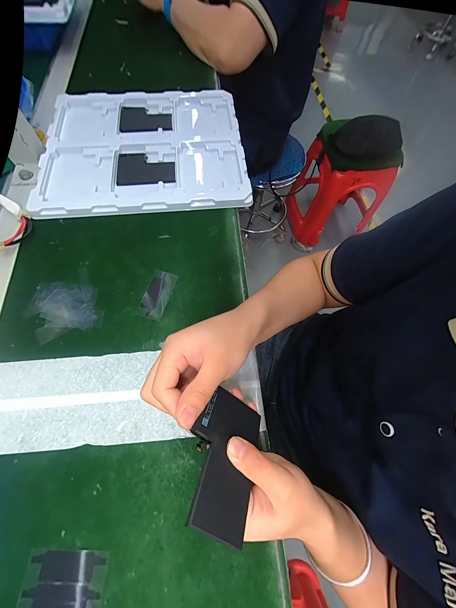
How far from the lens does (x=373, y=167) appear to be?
2.685 feet

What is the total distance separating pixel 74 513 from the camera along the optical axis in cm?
21.5

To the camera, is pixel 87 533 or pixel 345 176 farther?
pixel 345 176

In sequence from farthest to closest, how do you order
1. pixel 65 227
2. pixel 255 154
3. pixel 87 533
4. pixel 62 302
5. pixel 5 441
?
pixel 255 154 → pixel 65 227 → pixel 62 302 → pixel 5 441 → pixel 87 533

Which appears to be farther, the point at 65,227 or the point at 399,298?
the point at 65,227

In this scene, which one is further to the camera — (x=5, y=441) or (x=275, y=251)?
(x=275, y=251)

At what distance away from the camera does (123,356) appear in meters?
0.27

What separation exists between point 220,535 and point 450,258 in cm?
25.2

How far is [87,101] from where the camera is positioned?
0.43 meters

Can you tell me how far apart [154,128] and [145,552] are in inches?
22.21

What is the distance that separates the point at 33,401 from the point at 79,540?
0.14 metres

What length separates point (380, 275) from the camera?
0.26 m

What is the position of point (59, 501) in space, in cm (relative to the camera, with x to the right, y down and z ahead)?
(-15.6, 18.2, 21.9)

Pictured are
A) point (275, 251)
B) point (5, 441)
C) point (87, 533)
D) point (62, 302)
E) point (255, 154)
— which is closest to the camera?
point (87, 533)

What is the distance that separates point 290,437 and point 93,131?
0.59 meters

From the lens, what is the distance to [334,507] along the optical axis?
23.5 cm

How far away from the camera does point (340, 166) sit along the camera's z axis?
0.83m

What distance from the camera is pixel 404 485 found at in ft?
0.63

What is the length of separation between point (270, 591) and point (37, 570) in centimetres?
19.7

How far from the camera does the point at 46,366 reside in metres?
0.26

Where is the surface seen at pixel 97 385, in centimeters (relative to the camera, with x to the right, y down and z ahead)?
(-14.3, 8.9, 25.9)

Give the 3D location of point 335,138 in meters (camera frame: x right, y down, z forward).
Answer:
(0.359, -0.554, 0.792)

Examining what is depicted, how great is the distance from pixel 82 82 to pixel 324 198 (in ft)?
2.72
